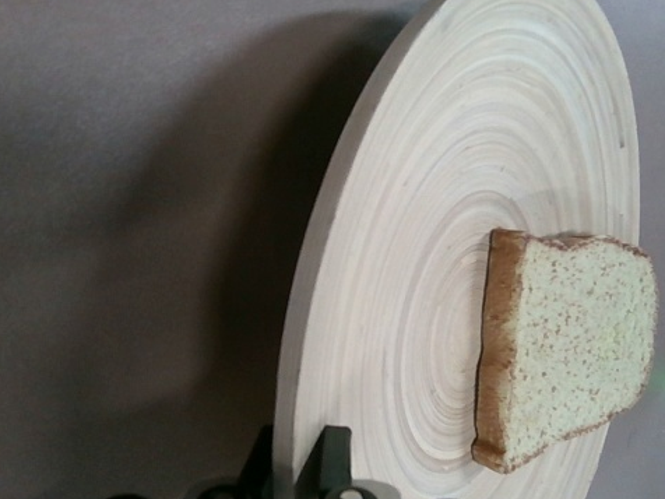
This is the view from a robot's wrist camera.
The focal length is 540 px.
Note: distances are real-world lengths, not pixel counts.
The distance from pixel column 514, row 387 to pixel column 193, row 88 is nineteen centimetres.
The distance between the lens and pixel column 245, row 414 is eighteen centimetres.
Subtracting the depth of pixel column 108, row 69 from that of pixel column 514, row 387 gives eleven centimetres.
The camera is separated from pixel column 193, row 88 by sixteen centimetres.
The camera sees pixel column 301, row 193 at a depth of nineteen centimetres.
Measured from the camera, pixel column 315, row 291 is thirteen centimetres away.
